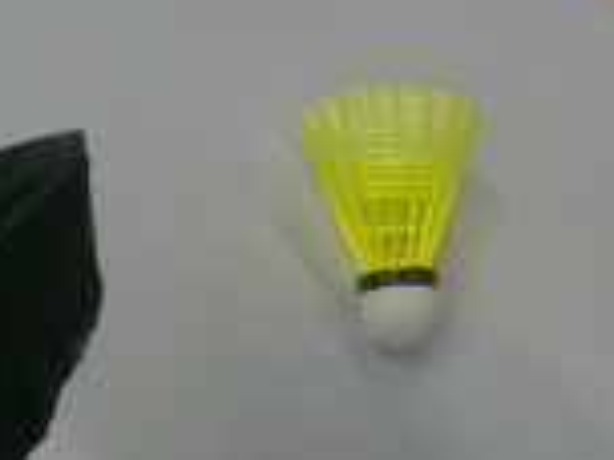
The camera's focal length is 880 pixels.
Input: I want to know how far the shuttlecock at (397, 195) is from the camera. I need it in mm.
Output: approx. 284 mm
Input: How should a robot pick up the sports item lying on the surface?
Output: Grasp it gently by its firm rounded base so the flexible skirt isn't crushed.
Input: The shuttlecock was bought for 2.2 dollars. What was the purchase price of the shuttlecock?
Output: The shuttlecock cost 2.2 dollars.
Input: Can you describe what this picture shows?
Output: A yellow shuttlecock with a white base and a dark band lies on a plain grey surface, with a dark object jutting in from the left edge.
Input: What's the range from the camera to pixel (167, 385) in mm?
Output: approx. 282 mm
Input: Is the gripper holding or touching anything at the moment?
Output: No, nothing is seen being held or touched by the gripper.
